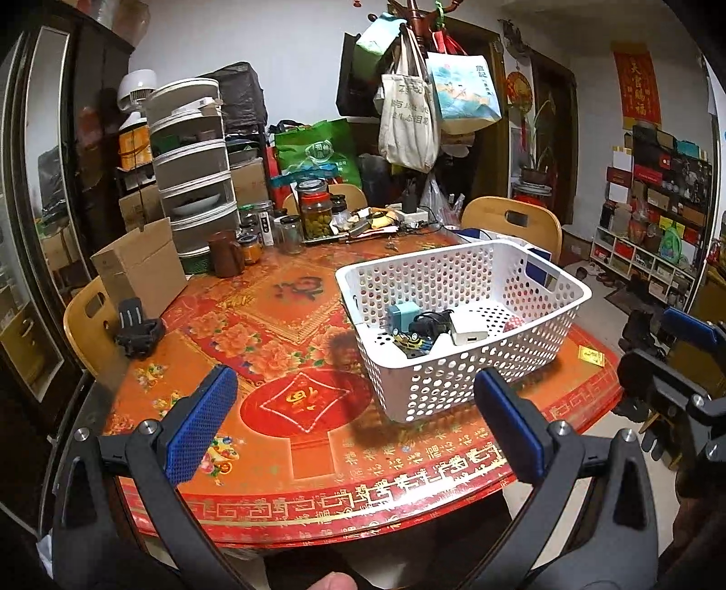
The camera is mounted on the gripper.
Which is the closer of the two, the white perforated basket at pixel (458, 376) or the round table at pixel (282, 327)?
Options: the white perforated basket | the round table

the white perforated basket

Which is the closer of the two, the point at (247, 354) or the point at (281, 116)?
Options: the point at (281, 116) | the point at (247, 354)

the point at (247, 354)

Which is the closer of the two, the point at (578, 352) or the point at (217, 248)?
Options: the point at (217, 248) | the point at (578, 352)

the point at (578, 352)

